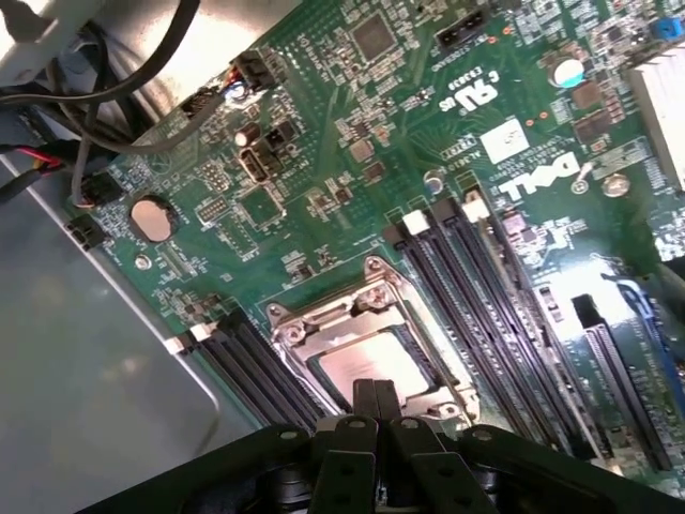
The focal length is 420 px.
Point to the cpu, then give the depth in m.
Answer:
(369,359), 0.198 m

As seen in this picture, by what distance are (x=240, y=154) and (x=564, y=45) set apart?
116 millimetres

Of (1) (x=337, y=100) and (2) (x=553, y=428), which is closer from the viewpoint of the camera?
(1) (x=337, y=100)

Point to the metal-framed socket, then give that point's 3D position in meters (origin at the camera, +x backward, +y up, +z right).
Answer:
(322, 322), at (-0.197, -0.028, -0.009)

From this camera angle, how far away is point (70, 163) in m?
0.177

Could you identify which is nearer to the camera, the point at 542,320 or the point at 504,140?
the point at 504,140

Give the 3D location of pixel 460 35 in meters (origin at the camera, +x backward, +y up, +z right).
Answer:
(-0.131, 0.071, 0.037)

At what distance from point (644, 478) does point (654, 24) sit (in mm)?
206

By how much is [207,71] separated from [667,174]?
0.176 meters

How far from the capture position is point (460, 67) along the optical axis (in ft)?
0.465

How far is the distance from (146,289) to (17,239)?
59 mm

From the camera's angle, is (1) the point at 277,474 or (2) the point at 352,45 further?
(2) the point at 352,45

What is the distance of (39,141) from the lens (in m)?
0.203

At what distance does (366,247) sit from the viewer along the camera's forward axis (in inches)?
7.11

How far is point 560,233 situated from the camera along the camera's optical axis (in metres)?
0.161

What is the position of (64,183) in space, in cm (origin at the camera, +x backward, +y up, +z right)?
(-20.7, 3.9, -13.7)

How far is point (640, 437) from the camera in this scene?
184 millimetres

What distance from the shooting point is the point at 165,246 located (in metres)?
0.203

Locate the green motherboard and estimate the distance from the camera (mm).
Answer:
[322, 161], 167 mm

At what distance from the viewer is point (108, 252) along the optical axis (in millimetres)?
213
